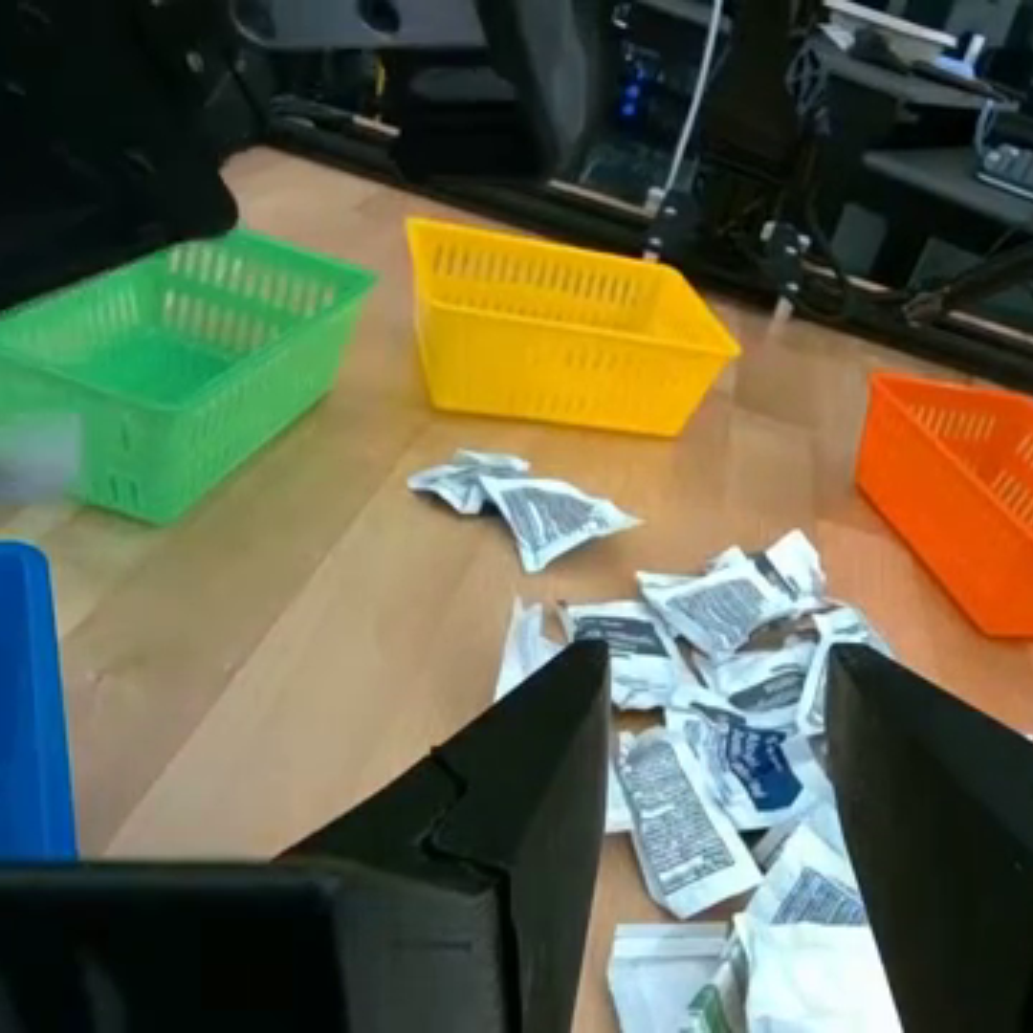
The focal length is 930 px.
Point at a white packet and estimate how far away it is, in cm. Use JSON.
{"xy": [701, 870], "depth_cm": 24.3}
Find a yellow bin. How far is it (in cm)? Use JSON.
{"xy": [572, 334], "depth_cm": 41.0}
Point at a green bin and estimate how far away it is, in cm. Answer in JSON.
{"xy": [185, 348], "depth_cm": 41.3}
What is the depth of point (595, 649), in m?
0.103
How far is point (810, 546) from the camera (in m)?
0.423
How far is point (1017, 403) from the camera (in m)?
0.492
